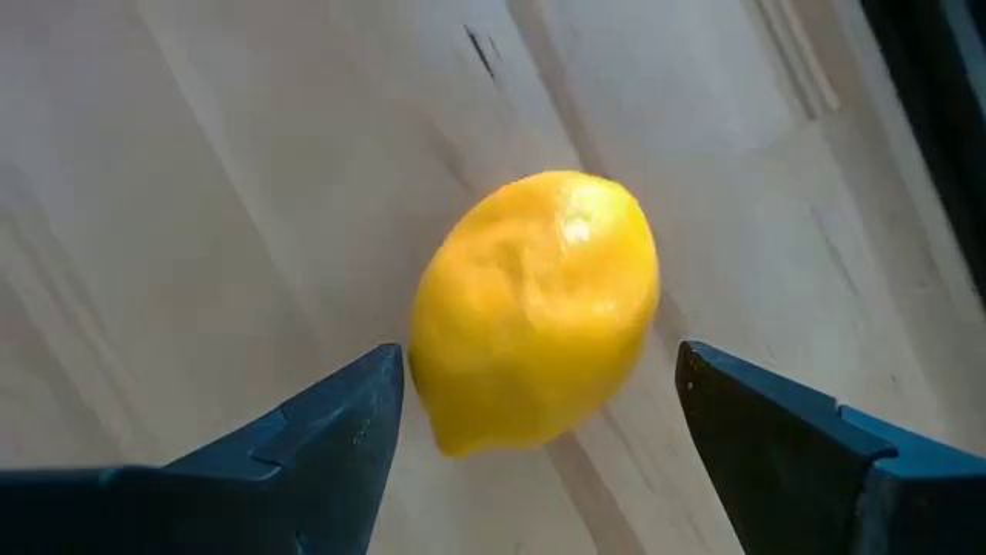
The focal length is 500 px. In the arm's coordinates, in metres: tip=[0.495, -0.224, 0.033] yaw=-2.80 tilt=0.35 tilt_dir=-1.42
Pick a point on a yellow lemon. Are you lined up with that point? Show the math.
Yellow lemon: pixel (538, 301)
Where the gripper would land: (551, 364)
Error right in the picture ~ -0.005 m
Error up in the picture ~ 0.015 m
Picture right, in the arm's axes = (cos(yaw), sin(yaw)) = (cos(-2.80), sin(-2.80)) = (-0.942, -0.335)
Picture up, in the arm's axes = (-sin(yaw), cos(yaw)) = (0.335, -0.942)
Move = error right * picture right + error up * picture up = -0.005 * (-0.942, -0.335) + 0.015 * (0.335, -0.942) = (0.010, -0.012) m
Goal = tip + move = (0.495, -0.224) + (0.010, -0.012) = (0.505, -0.236) m
Distance to move = sqrt(0.010**2 + (-0.012)**2) = 0.016 m
Lined up (within 0.02 m)? 0.016 < 0.02, so yes
